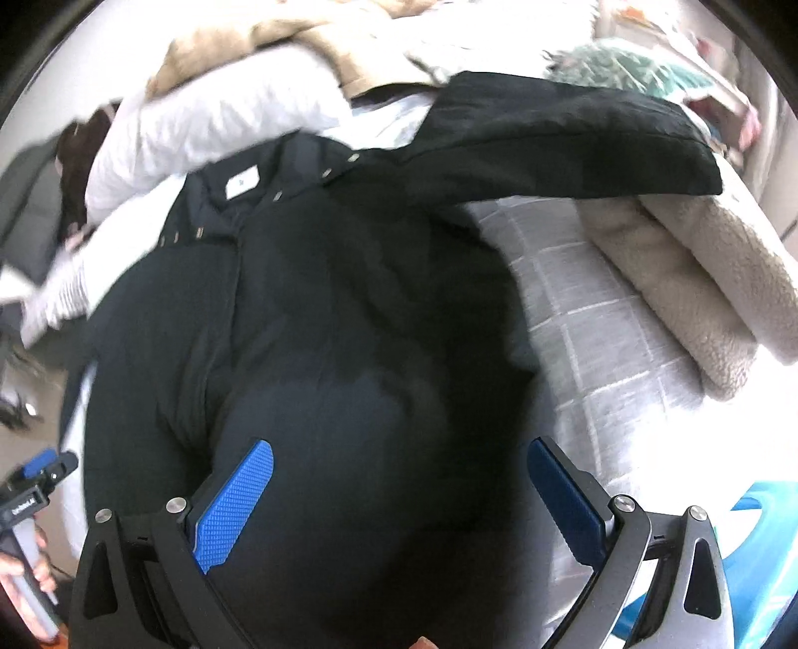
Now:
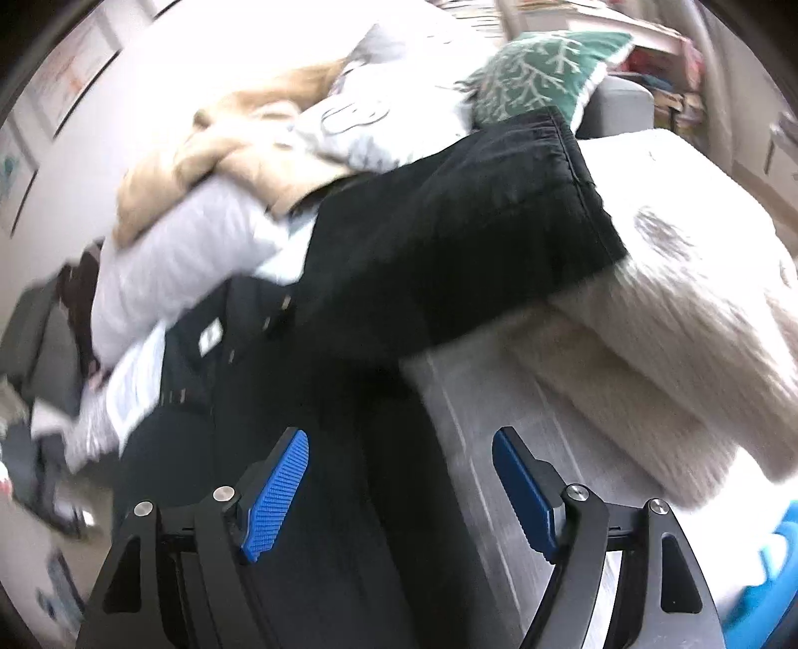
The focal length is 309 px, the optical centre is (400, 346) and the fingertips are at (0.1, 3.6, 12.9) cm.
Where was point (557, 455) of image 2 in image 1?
[631, 341]
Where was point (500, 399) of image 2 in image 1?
[589, 281]
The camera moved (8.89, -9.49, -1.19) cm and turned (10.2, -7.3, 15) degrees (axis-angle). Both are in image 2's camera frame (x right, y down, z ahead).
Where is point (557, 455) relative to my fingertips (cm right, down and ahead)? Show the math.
In image 1: (631, 341)
Lens distortion: too large to triangulate
Depth by eye ≈ 17.1 cm
Right of the camera ≈ 10.1 cm
Down from the camera ≈ 7.0 cm
Offset = (right, down, depth) − fingertips = (10.1, 7.0, 17.1) − (0.1, 3.6, 12.9) = (10.0, 3.4, 4.2) cm
Between the fingers? no
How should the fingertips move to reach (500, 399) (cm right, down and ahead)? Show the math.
In image 1: (589, 281)
Lens distortion: too large to triangulate
Depth by eye ≈ 21.1 cm
Right of the camera ≈ 7.2 cm
Down from the camera ≈ 3.8 cm
Offset = (right, down, depth) − fingertips = (7.2, 3.8, 21.1) − (0.1, 3.6, 12.9) = (7.1, 0.2, 8.2) cm
Between the fingers? no
